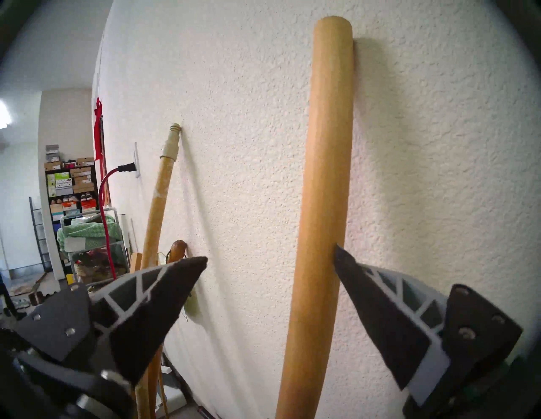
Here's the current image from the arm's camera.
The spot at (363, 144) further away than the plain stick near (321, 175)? yes
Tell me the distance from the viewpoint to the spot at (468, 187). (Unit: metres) Depth: 0.112 m.
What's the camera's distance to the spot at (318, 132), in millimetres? Depth: 130 mm.
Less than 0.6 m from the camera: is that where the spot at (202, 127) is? yes
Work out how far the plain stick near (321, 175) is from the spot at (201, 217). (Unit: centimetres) About 29.1 cm.
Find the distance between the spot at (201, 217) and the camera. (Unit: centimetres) That's 37.1 cm.
